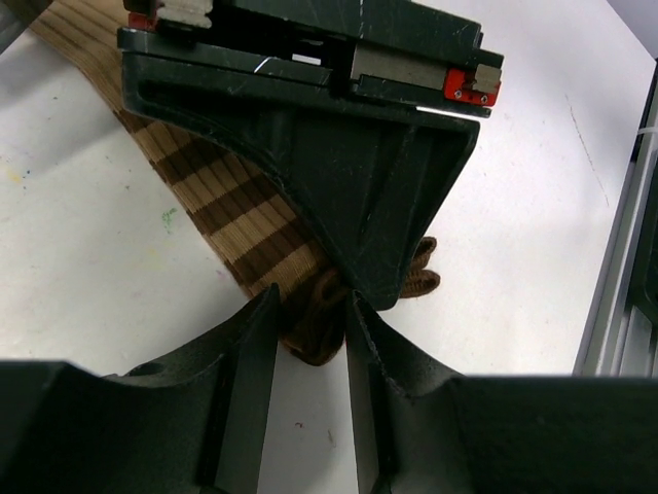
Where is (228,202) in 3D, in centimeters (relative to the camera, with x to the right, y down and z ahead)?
(-4.0, -1.9, 16.2)

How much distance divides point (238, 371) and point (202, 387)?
0.053 ft

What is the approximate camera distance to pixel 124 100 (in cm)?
8.5

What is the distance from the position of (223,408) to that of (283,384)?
0.296ft

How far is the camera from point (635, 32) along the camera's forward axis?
0.477 m

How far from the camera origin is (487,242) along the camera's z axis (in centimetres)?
23.3

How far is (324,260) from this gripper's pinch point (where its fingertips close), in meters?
0.023

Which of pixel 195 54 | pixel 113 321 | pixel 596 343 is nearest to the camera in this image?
pixel 195 54

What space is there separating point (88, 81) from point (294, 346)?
132 mm

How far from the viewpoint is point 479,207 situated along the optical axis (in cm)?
23.9

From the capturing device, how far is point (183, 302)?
148 mm

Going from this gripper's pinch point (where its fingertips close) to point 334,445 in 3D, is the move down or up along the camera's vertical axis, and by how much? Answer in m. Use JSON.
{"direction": "down", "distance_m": 0.059}

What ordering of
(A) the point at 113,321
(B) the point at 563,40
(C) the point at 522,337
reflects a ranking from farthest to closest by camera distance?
(B) the point at 563,40, (C) the point at 522,337, (A) the point at 113,321

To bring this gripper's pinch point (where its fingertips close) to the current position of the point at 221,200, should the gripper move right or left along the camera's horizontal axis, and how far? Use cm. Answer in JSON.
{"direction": "left", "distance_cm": 3.7}

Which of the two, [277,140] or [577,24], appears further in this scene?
[577,24]

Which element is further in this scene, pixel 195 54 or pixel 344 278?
pixel 344 278

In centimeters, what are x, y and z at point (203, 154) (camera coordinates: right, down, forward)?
(-5.0, -3.8, 16.3)

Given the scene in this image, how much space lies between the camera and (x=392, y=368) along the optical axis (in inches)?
3.02

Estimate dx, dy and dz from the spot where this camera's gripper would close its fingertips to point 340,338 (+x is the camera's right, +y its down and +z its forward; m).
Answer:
(0.011, 0.018, 0.012)

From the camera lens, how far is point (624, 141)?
357 mm

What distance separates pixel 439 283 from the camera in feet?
0.657

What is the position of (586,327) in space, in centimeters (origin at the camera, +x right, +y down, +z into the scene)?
(16.3, 4.9, 25.1)

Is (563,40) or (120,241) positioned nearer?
(120,241)

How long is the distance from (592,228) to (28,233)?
33.1 centimetres

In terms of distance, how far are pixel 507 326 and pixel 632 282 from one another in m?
0.137

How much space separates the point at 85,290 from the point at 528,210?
25.0 centimetres

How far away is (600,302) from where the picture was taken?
10.47 inches
